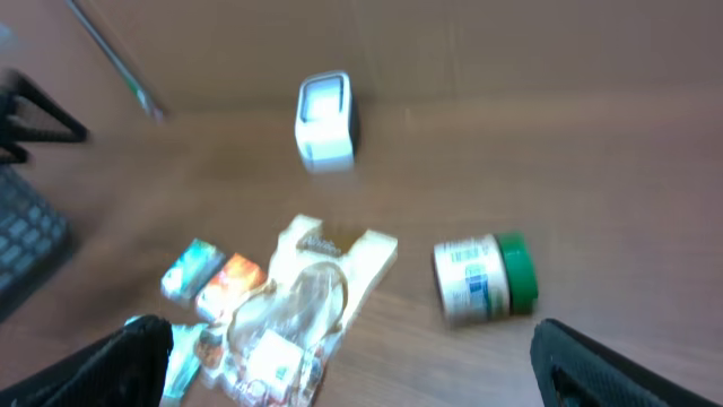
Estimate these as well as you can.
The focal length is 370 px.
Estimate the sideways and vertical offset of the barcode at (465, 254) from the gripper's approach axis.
9.5 centimetres to the right, 10.9 centimetres down

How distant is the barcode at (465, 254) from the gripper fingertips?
25.4 centimetres

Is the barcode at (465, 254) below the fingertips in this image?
no

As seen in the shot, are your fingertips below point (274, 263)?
yes

